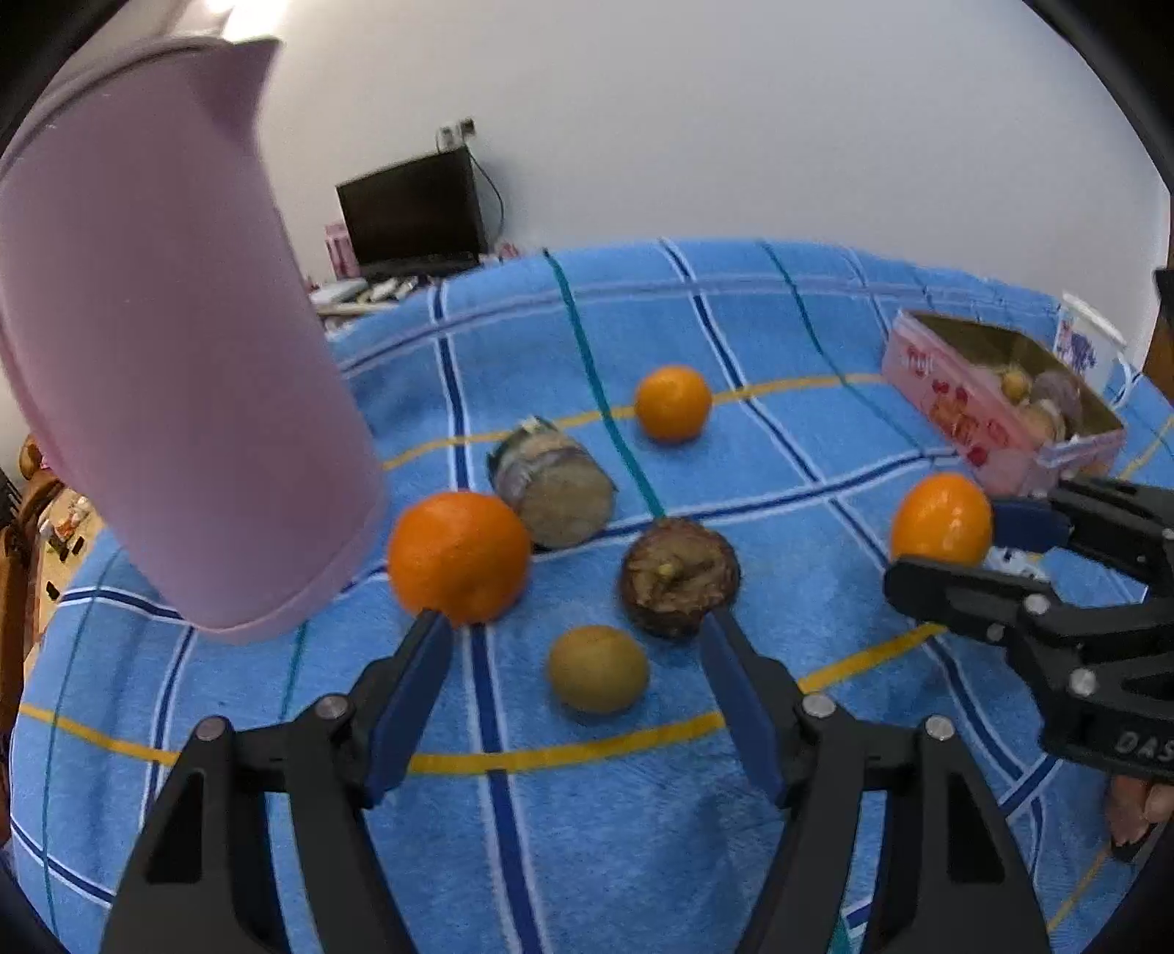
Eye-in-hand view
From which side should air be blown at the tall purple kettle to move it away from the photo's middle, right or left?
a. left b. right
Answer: b
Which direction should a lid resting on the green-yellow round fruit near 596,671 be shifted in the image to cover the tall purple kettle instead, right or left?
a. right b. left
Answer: b
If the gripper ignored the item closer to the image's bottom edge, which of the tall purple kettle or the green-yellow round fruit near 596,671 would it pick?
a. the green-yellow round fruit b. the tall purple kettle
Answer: b
